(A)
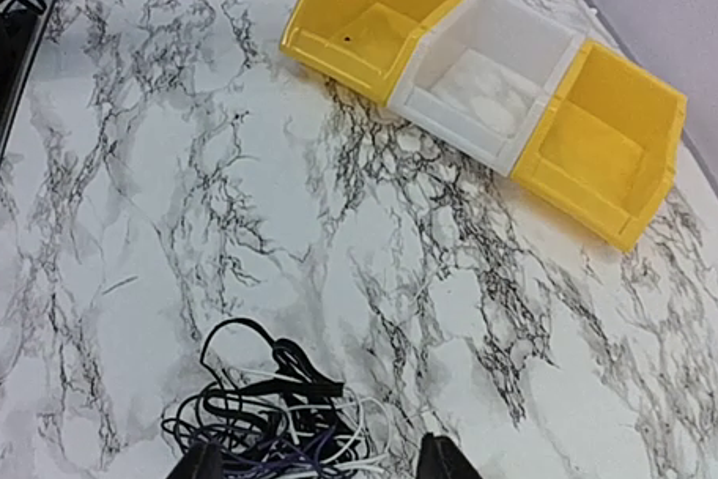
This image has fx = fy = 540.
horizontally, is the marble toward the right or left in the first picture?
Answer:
Left
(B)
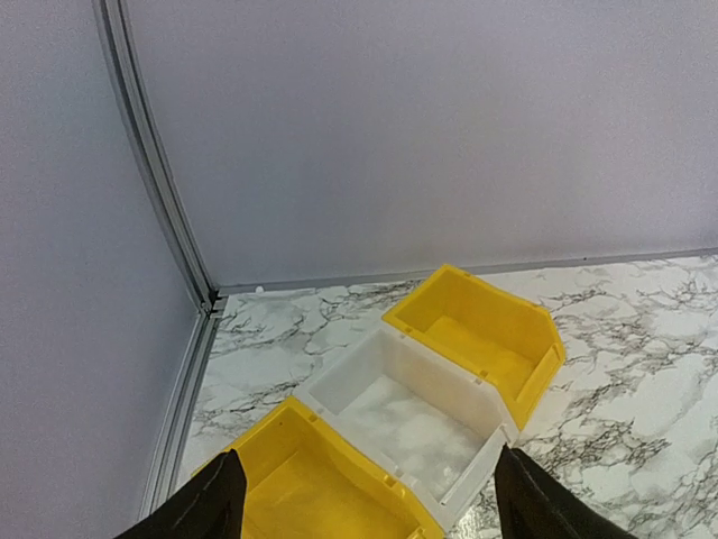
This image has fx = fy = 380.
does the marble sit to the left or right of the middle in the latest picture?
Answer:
Right
